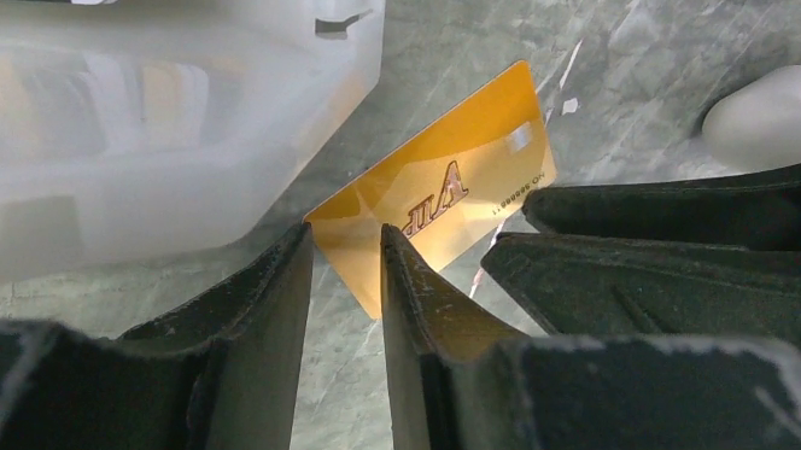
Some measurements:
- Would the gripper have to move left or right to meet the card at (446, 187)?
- Right.
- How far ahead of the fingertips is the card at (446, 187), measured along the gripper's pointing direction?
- 0.023 m.
